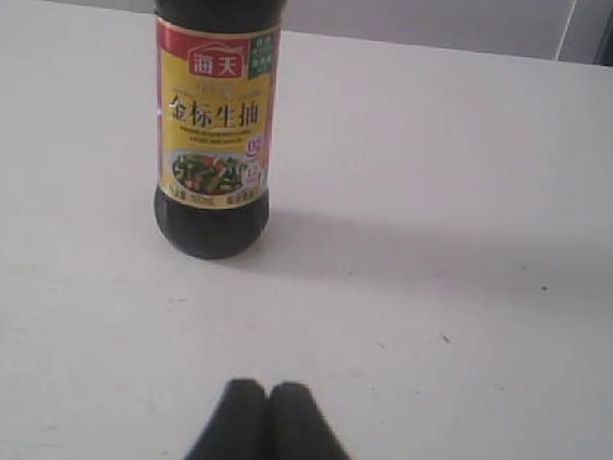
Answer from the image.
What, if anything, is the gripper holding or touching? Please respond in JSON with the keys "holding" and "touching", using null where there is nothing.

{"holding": null, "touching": null}

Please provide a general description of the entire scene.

A dark bottle with a yellow and red label bearing Chinese characters stands on a pale, lightly marked surface, with its top out of view. The dark tips of a gripper are visible at the bottom edge of the photo. The rest of the surface is largely empty.

How long would a straight line from the bottle near x=218, y=99 to the spot at pixel x=252, y=282 be in centimeters? Tell me briefly.

About 10.5 centimetres apart.

depth from camera for the bottle near x=218, y=99
(Unit: centimeters) Tell me briefly.

Maybe 33.9 centimetres.

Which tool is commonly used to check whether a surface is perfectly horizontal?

A spirit level

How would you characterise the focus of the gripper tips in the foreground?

Blurred and out of focus

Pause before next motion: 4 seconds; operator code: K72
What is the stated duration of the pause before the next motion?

4 seconds

I want to know how far the spot at pixel x=72, y=25 is from the camera. (Unit: centimeters) Tell me briefly.

Maybe 66.8 centimetres.

